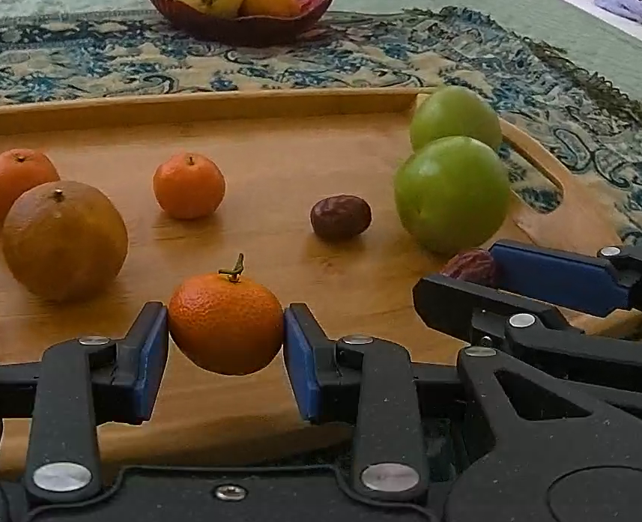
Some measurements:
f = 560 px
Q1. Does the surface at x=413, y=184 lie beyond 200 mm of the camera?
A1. Yes.

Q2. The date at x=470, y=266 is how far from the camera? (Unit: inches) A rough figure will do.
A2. 8 in or so.

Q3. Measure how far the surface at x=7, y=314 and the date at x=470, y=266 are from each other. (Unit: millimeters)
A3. Close to 181 mm.

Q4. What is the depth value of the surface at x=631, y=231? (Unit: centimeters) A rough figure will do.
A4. Around 33 cm.

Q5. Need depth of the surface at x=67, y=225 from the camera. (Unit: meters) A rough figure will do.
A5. Around 0.19 m.

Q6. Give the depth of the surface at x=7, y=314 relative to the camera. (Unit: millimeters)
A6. Depth: 204 mm.

